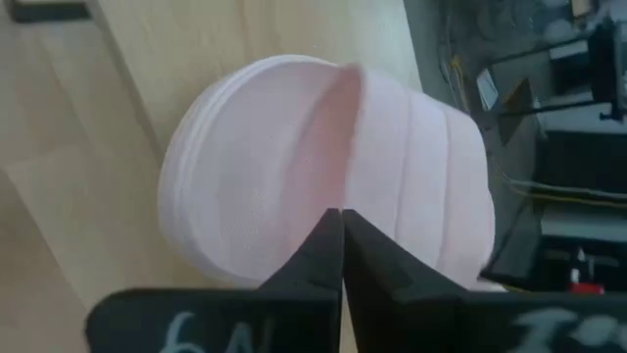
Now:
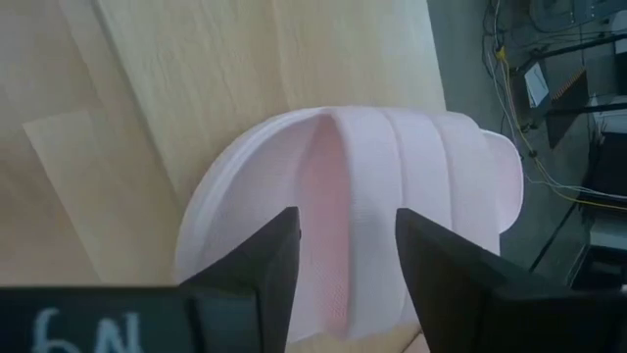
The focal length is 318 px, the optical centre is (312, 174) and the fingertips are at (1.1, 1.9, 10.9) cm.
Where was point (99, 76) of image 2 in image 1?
[84, 110]
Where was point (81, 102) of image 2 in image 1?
[67, 138]
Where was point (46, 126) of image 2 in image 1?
[31, 167]
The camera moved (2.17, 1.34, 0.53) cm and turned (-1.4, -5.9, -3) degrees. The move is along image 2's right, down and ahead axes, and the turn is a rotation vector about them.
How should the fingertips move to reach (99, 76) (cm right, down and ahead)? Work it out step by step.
Same point in image 1: (84, 110)
Lens distortion: small
Without the rotation = (84, 110) rotated by (1.4, 5.9, 3) degrees = (133, 96)
Disparity in x = 133 - 99 = 34 px
Pixels from centre = 133 - 312 = -179 px
Depth = (focal length * move right - pixels from centre * move ahead) / disparity = (318 * 2.17 - (-179) * 0.53) / 34 = (690.06 - (-94.87)) / 34 = 784.93 / 34 = 23.1 cm
Right of the camera ≈ -15.7 cm
Down from the camera ≈ -7.2 cm
Offset = (right, down, depth) - fingertips = (-15.7, -7.2, 23.1) - (1.1, 1.9, 10.9) = (-16.8, -9.1, 12.2) cm
If I closed now, would that point be between the fingertips? no
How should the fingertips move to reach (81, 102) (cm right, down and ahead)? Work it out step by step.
Same point in image 1: (67, 138)
Lens distortion: small
Without the rotation = (67, 138) rotated by (1.4, 5.9, 3) degrees = (117, 122)
Disparity in x = 117 - 81 = 36 px
Pixels from centre = 117 - 312 = -195 px
Depth = (focal length * move right - pixels from centre * move ahead) / disparity = (318 * 2.17 - (-195) * 0.53) / 36 = (690.06 - (-103.35)) / 36 = 793.41 / 36 = 22.0 cm
Right of the camera ≈ -16.2 cm
Down from the camera ≈ -5.1 cm
Offset = (right, down, depth) - fingertips = (-16.2, -5.1, 22.0) - (1.1, 1.9, 10.9) = (-17.3, -7.0, 11.1) cm
If I closed now, would that point be between the fingertips? no
